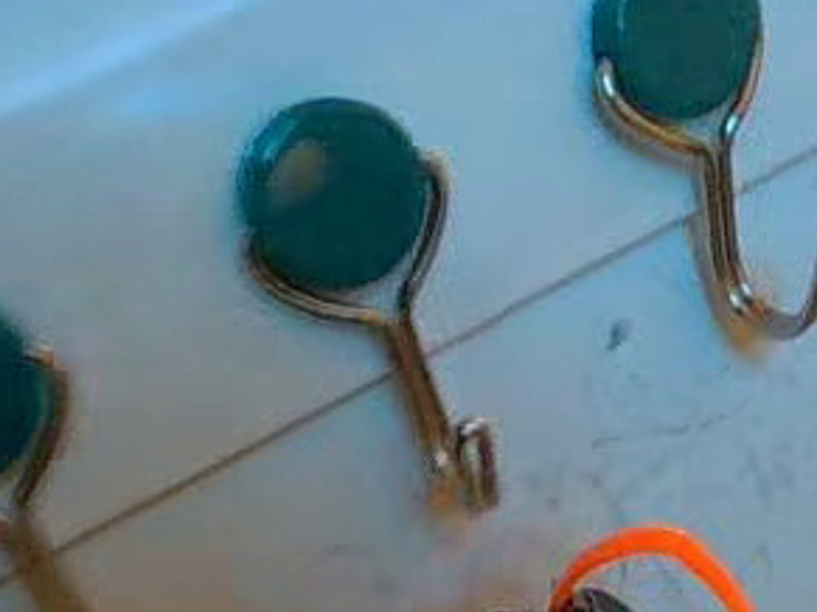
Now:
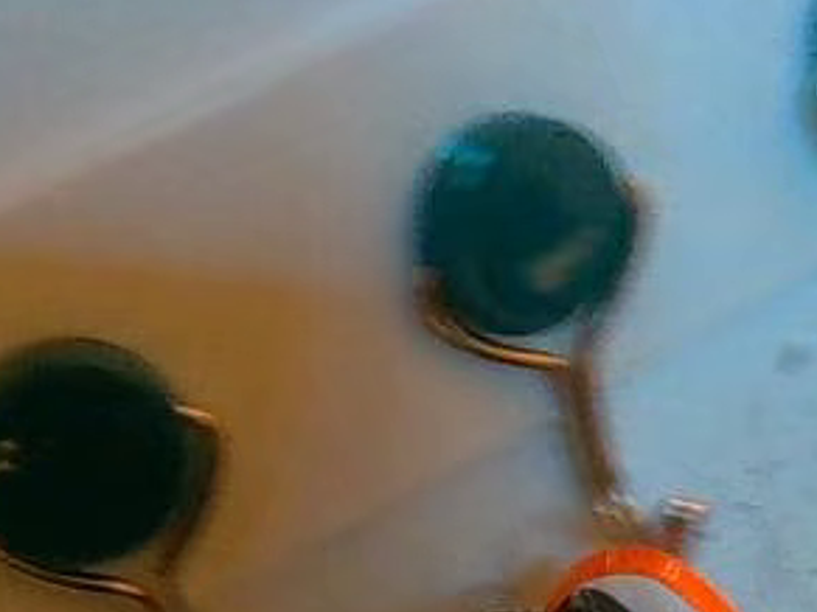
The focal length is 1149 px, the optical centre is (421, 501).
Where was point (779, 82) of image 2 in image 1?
[570, 73]
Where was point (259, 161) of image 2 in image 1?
[100, 137]
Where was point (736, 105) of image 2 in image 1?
[531, 96]
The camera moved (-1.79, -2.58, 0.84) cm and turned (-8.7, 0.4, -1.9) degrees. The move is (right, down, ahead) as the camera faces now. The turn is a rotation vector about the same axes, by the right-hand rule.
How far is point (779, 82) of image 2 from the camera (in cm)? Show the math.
Match in image 1: (570, 73)
Lens distortion: small
Without the rotation = (570, 73) rotated by (8.7, -0.4, 1.9) degrees = (590, -133)
Disparity in y = -133 - 82 = -215 px
Pixels from centre = -133 - 501 = -634 px
Depth = (focal length × move down - pixels from centre × move ahead) / disparity = (1149 × (-2.58) - (-634) × 0.84) / (-215) = (-2964.42 - (-532.56)) / (-215) = -2431.86 / (-215) = 11.3 cm
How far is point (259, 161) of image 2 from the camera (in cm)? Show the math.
Match in image 1: (100, 137)
Lens distortion: small
Without the rotation = (100, 137) rotated by (8.7, -0.4, 1.9) degrees = (87, -79)
Disparity in y = -79 - 161 = -240 px
Pixels from centre = -79 - 501 = -580 px
Depth = (focal length × move down - pixels from centre × move ahead) / disparity = (1149 × (-2.58) - (-580) × 0.84) / (-240) = (-2964.42 - (-487.2)) / (-240) = -2477.22 / (-240) = 10.3 cm
